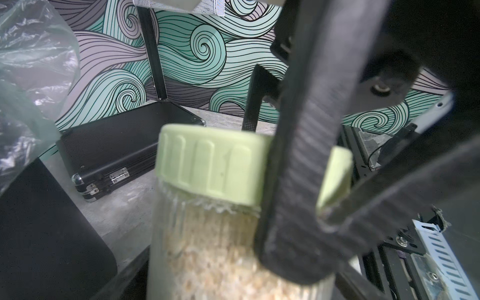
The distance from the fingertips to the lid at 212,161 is 3 inches.
